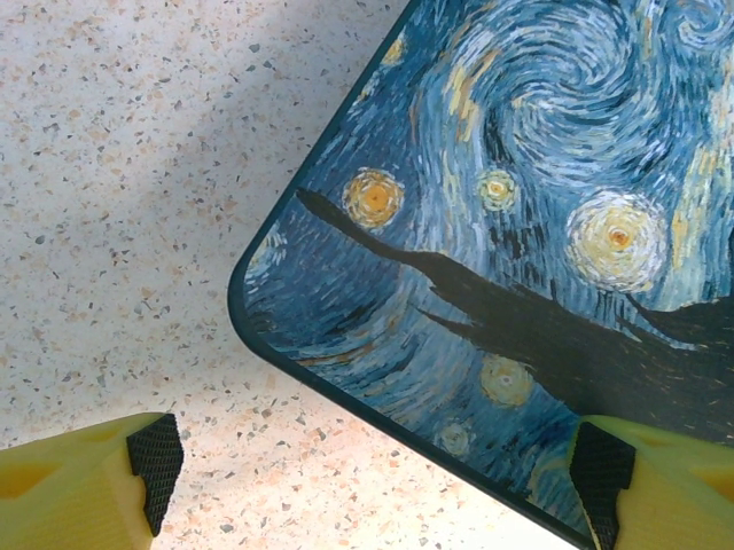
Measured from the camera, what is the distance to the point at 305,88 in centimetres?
17.7

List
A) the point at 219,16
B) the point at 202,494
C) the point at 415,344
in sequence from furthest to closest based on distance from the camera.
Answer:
the point at 219,16
the point at 202,494
the point at 415,344

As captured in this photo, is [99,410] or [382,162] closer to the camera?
[382,162]

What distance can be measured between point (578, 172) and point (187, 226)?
134 millimetres

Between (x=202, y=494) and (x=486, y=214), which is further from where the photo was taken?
(x=202, y=494)

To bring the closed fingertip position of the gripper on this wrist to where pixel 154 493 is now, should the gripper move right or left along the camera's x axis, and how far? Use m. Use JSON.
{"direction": "left", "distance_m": 0.042}

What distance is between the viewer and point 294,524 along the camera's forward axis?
0.15 metres

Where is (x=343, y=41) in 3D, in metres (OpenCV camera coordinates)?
(-0.010, -0.095, 0.181)

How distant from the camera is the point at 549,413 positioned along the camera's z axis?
3.57 inches

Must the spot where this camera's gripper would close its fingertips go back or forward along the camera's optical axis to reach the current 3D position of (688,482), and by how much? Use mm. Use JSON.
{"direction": "back", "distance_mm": 30}

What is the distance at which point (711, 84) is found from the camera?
10.8 centimetres

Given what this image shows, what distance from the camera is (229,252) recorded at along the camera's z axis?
167mm

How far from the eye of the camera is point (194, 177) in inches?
6.69

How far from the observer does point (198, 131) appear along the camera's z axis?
17.2cm

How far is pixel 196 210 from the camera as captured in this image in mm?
168

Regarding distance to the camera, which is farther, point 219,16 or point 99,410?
point 219,16

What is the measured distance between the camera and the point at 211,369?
0.527 ft

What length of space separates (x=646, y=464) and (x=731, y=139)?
0.09 m

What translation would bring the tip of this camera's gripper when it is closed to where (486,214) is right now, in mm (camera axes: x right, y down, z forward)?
(24, -47, 2)

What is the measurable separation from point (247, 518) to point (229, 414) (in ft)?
0.12

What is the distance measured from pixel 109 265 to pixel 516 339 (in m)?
0.15

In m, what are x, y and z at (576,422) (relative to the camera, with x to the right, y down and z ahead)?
(0.044, 0.031, 0.093)

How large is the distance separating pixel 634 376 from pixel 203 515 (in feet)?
0.47

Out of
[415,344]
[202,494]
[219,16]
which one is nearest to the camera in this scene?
[415,344]

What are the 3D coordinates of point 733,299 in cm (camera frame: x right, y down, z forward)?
(8.4, 0.6, 10.2)

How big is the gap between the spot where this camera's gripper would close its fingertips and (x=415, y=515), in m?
0.08

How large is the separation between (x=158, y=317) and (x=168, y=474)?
8.4 cm
